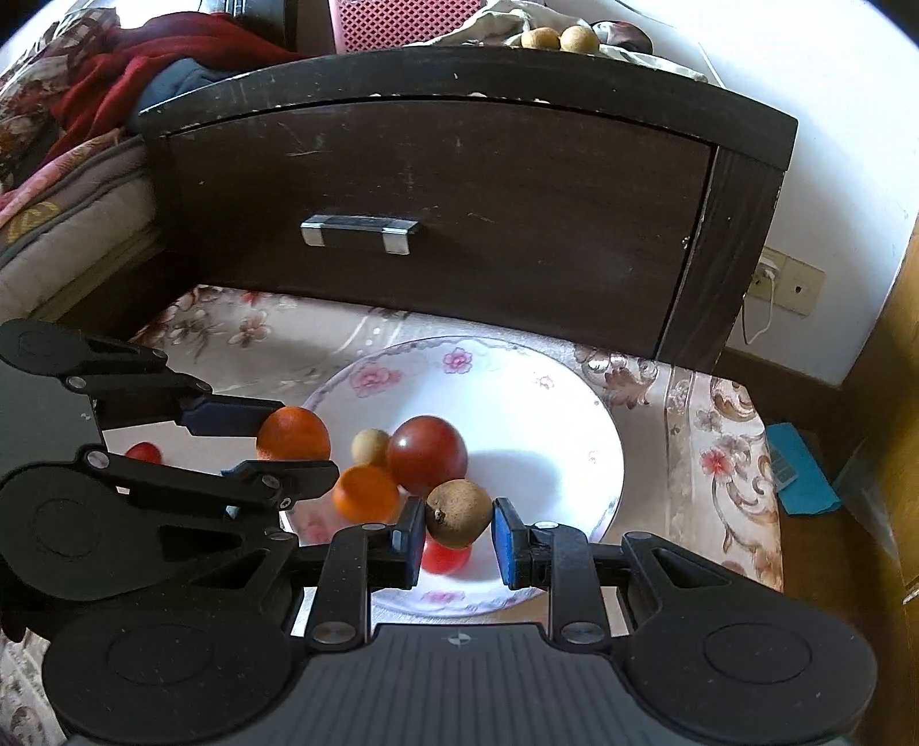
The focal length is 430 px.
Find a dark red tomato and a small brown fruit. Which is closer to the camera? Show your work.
Dark red tomato: pixel (425, 454), depth ≈ 20.8 cm
Small brown fruit: pixel (458, 514), depth ≈ 13.2 cm
Comparison: 13.2 < 20.8
Closer: small brown fruit
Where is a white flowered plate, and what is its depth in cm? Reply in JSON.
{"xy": [544, 446], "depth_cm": 24.8}
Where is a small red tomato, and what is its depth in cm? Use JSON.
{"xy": [438, 560], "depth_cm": 18.3}
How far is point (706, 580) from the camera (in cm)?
6.8
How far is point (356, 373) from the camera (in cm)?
26.9
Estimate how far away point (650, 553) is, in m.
0.080
